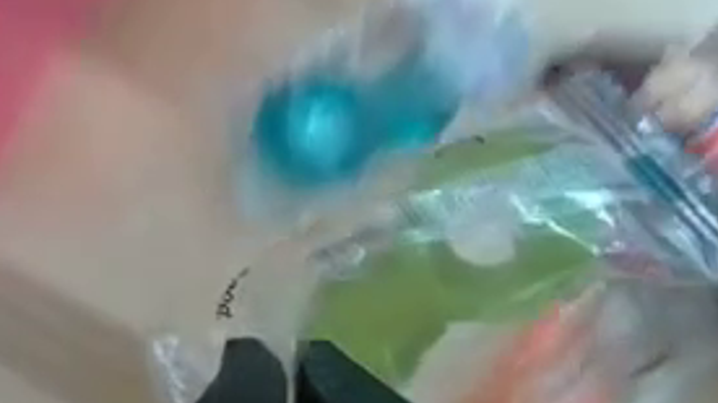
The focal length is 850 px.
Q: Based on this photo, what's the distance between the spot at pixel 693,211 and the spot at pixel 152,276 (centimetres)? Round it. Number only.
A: 11
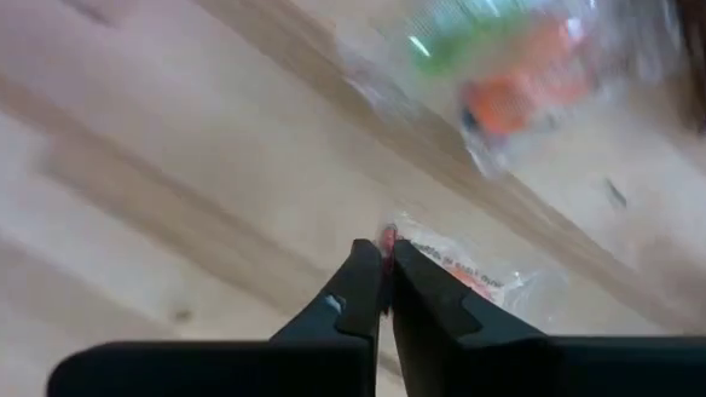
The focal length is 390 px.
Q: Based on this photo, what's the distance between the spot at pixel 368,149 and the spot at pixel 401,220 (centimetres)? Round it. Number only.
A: 3
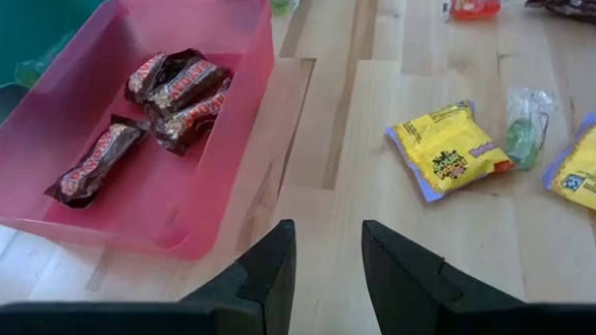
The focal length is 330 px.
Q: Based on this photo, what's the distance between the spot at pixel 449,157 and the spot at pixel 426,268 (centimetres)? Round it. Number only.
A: 20
